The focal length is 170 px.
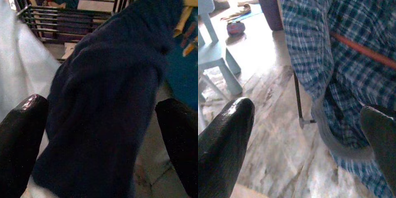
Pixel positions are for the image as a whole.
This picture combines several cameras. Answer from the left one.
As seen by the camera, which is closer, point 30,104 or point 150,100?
point 30,104

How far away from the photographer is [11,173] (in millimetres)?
58

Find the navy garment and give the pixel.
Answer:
[107, 111]

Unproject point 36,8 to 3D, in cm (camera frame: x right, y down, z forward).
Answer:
(-34.6, -50.0, 88.1)

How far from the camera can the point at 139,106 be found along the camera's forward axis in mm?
102

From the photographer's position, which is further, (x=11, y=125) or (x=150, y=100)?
(x=150, y=100)

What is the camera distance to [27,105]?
0.253ft

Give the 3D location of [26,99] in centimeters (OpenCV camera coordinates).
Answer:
(-3.8, 0.0, 8.6)

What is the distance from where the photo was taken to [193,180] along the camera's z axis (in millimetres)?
71

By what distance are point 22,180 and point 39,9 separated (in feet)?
3.38

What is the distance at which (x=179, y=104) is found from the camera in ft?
0.29

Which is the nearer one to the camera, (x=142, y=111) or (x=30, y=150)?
(x=30, y=150)

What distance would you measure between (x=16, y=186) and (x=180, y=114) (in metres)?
0.08

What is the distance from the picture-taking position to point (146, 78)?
101mm

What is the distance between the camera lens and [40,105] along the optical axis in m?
0.09

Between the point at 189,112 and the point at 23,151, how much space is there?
75 mm

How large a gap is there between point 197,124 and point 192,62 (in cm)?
45.6

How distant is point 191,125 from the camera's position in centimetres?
7.2
